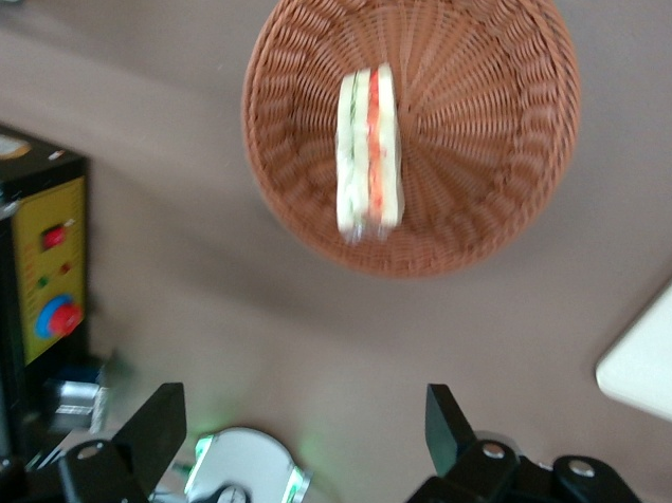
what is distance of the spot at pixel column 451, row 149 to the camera The camera is 0.407 m from the spot at pixel column 451, row 149.
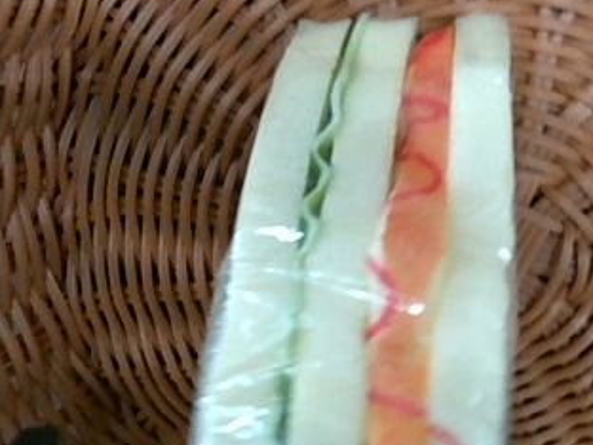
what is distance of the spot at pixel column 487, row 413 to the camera The camera is 0.120 m from the spot at pixel column 487, row 413.
